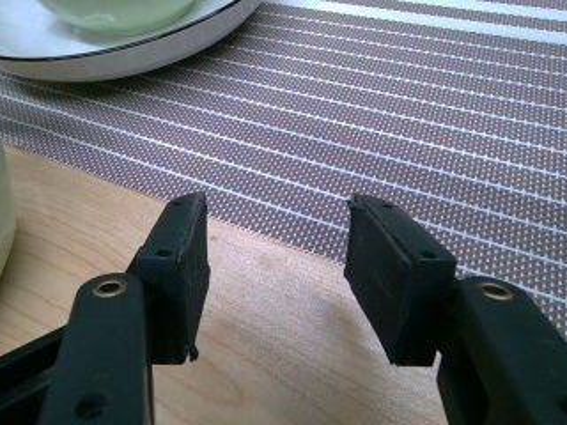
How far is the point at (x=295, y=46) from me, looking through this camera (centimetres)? Maybe 20.2 centimetres.
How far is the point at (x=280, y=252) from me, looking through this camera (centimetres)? Maybe 13.0 centimetres.
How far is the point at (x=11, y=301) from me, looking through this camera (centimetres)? Maybe 11.9 centimetres.
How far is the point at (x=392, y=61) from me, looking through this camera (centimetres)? Maybe 19.2 centimetres.
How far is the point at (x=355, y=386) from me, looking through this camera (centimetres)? Maybe 10.6 centimetres.
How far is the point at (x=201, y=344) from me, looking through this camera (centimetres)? Maybe 11.2 centimetres.
